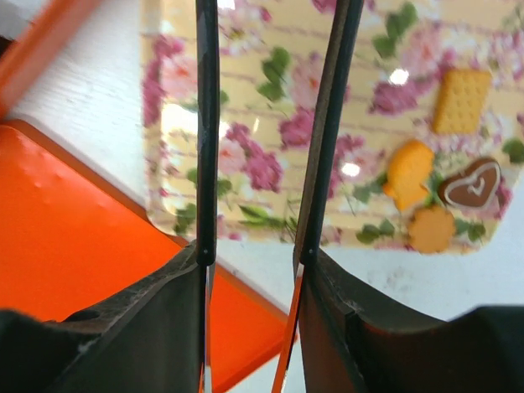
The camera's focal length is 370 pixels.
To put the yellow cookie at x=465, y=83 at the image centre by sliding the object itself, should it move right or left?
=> left
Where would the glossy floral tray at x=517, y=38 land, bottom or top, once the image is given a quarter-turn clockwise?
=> bottom
